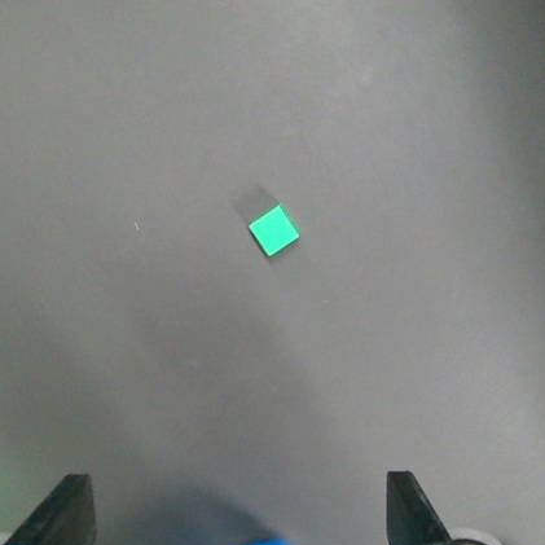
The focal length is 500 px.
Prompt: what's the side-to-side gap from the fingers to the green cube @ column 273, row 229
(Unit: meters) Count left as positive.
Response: -0.010

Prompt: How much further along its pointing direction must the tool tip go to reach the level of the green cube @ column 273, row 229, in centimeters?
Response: 32.8

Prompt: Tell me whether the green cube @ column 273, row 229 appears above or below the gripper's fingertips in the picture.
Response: above

